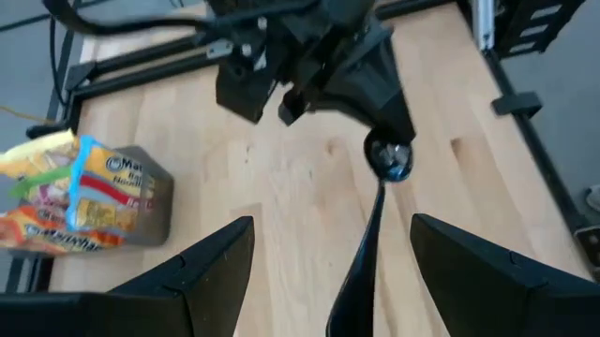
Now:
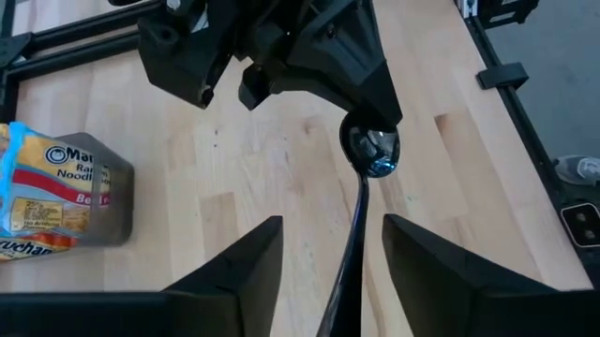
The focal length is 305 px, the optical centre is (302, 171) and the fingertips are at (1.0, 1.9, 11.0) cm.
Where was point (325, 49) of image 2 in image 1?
[354, 80]
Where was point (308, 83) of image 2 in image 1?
[338, 105]
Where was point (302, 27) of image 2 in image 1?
[337, 64]
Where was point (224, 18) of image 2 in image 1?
[278, 57]
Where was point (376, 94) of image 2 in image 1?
[393, 115]
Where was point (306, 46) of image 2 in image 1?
[339, 78]
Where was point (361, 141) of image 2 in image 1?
[380, 153]
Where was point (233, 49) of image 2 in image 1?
[280, 77]
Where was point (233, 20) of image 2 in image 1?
[284, 58]
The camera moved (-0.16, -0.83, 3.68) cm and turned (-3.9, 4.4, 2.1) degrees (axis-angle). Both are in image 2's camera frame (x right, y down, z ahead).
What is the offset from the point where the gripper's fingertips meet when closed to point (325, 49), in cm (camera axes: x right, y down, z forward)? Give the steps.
In image 1: (354, 80)
Lens distortion: small
Corrected for the turn = (354, 80) rotated by (3.9, -4.4, -2.1) degrees = (327, 56)
Disparity in y = 56 - 49 = 7 px, too small to triangulate
Depth ≈ 15.6 cm
Right of the camera = (x - centre x) · depth / focal length = (325 - 302) · 15.6 / 305 = 1.2 cm
Down from the camera = (y - centre y) · depth / focal length = (49 - 171) · 15.6 / 305 = -6.2 cm
Offset = (right, down, depth) - fingertips = (1.2, -6.2, 15.6) - (1.0, 1.9, 11.0) = (0.2, -8.1, 4.6) cm
Is that point where the fingertips would close? no
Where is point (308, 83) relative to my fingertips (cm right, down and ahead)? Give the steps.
In image 1: (338, 105)
Lens distortion: small
Corrected for the turn = (338, 105) rotated by (3.9, -4.4, -2.1) degrees = (312, 82)
Disparity in x = 312 - 308 = 4 px, too small to triangulate
Depth ≈ 18.9 cm
Right of the camera = (x - centre x) · depth / focal length = (308 - 302) · 18.9 / 305 = 0.4 cm
Down from the camera = (y - centre y) · depth / focal length = (83 - 171) · 18.9 / 305 = -5.5 cm
Offset = (right, down, depth) - fingertips = (0.4, -5.5, 18.9) - (1.0, 1.9, 11.0) = (-0.6, -7.4, 7.9) cm
Is that point where the fingertips would close? no
